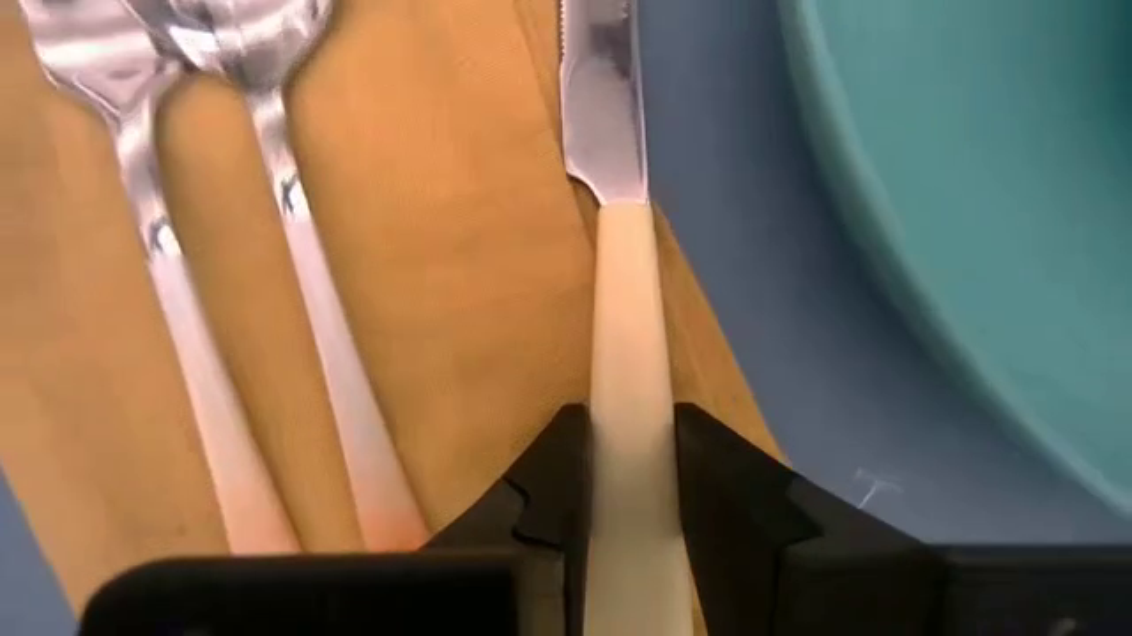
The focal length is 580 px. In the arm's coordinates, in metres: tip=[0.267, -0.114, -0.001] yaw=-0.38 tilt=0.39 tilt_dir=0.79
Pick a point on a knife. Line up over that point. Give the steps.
Knife: at (639, 576)
Going straight down, the gripper lands at: (623, 423)
Offset right in the image ≈ -0.001 m
Offset up in the image ≈ -0.023 m
Image right, in the arm's axes = (cos(yaw), sin(yaw)) = (cos(-0.38), sin(-0.38)) = (0.929, -0.371)
Image up, in the arm's axes = (-sin(yaw), cos(yaw)) = (0.371, 0.929)
Move = offset right × image right + offset up × image up = -0.001 × (0.929, -0.371) + (-0.023) × (0.371, 0.929) = (-0.009, -0.021) m
Target = tip + move = (0.267, -0.114) + (-0.009, -0.021) = (0.258, -0.135) m
Distance to move = √((-0.009)² + (-0.021)²) = 0.023 m
Lined up before moving (within 0.02 m)? 0.023 ≥ 0.02, so no
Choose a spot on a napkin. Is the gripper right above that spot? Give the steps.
Napkin: at (453, 214)
Going straight down, the gripper lands at: (623, 423)
Offset right in the image ≈ -0.032 m
Offset up in the image ≈ 0.040 m
Image right, in the arm's axes = (cos(yaw), sin(yaw)) = (cos(-0.38), sin(-0.38)) = (0.929, -0.371)
Image up, in the arm's axes = (-sin(yaw), cos(yaw)) = (0.371, 0.929)
Move = offset right × image right + offset up × image up = -0.032 × (0.929, -0.371) + 0.040 × (0.371, 0.929) = (-0.015, 0.049) m
Target = tip + move = (0.267, -0.114) + (-0.015, 0.049) = (0.252, -0.065) m
Distance to move = √((-0.015)² + 0.049²) = 0.051 m
Lined up (within 0.02 m)? 0.051 ≥ 0.02, so no
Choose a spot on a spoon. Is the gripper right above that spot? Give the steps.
Spoon: at (244, 41)
Going straight down, the gripper lands at: (623, 423)
Offset right in the image ≈ -0.069 m
Offset up in the image ≈ 0.071 m
Image right, in the arm's axes = (cos(yaw), sin(yaw)) = (cos(-0.38), sin(-0.38)) = (0.929, -0.371)
Image up, in the arm's axes = (-sin(yaw), cos(yaw)) = (0.371, 0.929)
Move = offset right × image right + offset up × image up = -0.069 × (0.929, -0.371) + 0.071 × (0.371, 0.929) = (-0.038, 0.092) m
Target = tip + move = (0.267, -0.114) + (-0.038, 0.092) = (0.229, -0.022) m
Distance to move = √((-0.038)² + 0.092²) = 0.100 m
Lined up (within 0.02 m)? 0.100 ≥ 0.02, so no
